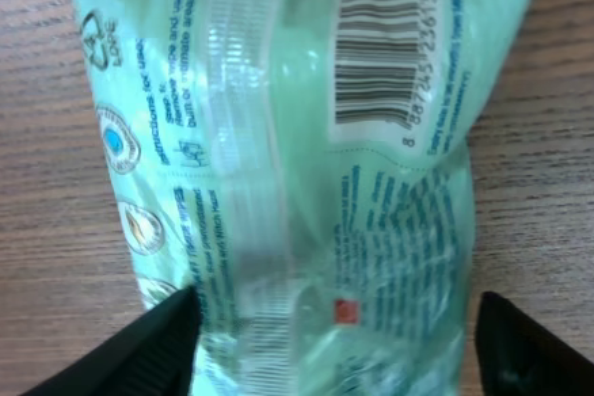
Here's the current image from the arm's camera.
Is pulling the green packet at pixel column 297, row 45 to the left in the photo a way to move it away from the barcode?
yes
If the image were rotated by 180 degrees, would the green packet at pixel column 297, row 45 lie to the right or left of the barcode?
right
